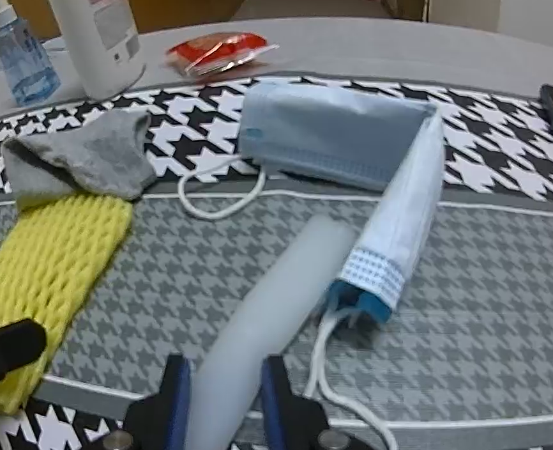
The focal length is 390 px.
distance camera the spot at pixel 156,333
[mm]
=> 139 mm.
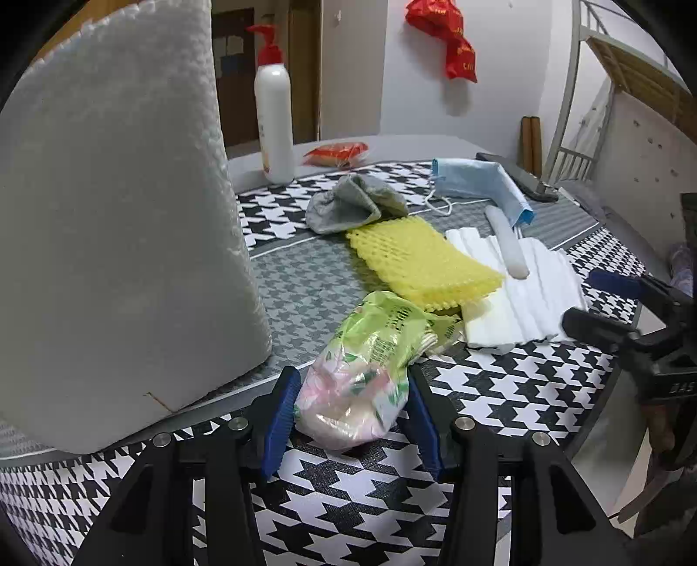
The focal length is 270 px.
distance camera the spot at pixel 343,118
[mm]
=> 1403 mm.
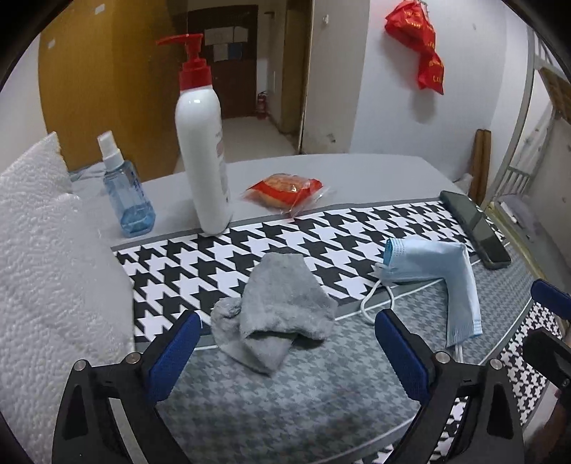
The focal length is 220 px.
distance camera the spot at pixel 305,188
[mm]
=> 244 mm.
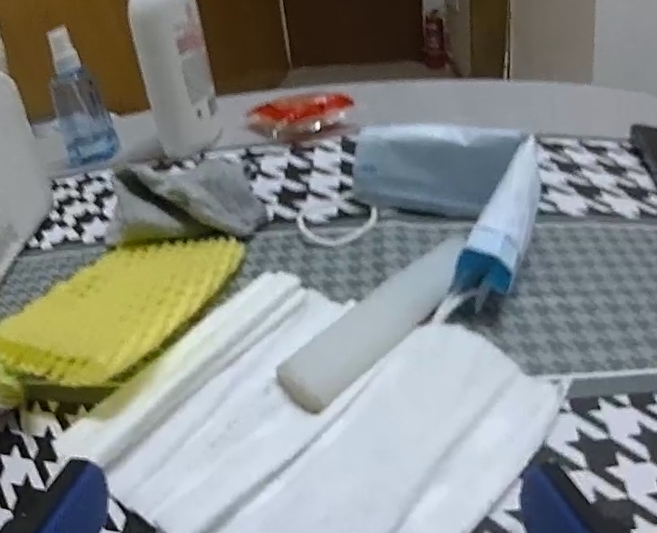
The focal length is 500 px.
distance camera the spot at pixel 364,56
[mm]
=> 3609 mm.
